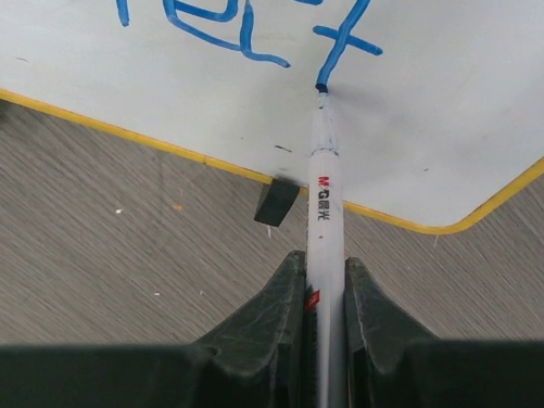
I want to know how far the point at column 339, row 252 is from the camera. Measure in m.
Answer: about 0.118m
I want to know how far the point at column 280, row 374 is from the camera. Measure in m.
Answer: about 0.071m
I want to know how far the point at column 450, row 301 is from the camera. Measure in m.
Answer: about 0.270m
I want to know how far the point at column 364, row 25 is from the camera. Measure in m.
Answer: about 0.130m
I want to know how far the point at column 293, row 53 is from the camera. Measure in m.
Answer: about 0.147m
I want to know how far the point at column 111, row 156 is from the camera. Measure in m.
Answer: about 0.245m
